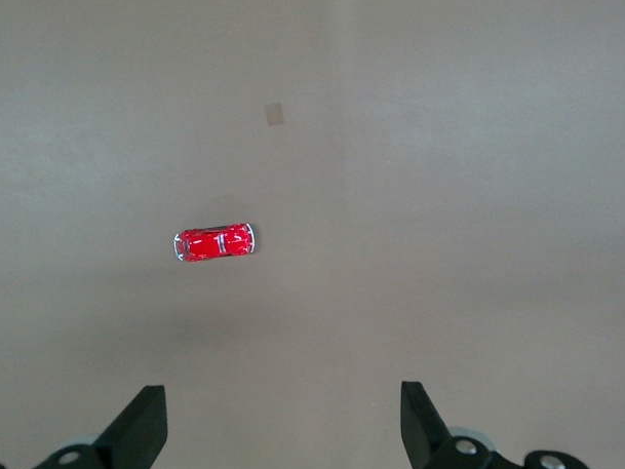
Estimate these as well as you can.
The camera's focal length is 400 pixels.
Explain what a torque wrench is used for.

It tightens bolts or nuts to a specific torque.

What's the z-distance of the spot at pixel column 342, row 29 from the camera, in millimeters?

551

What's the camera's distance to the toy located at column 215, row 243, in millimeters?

568

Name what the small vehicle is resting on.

A plain greyish surface.

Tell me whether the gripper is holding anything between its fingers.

No, it's empty.

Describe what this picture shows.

A small red toy car sits on a plain greyish surface, with two dark gripper fingers visible at the bottom edge.

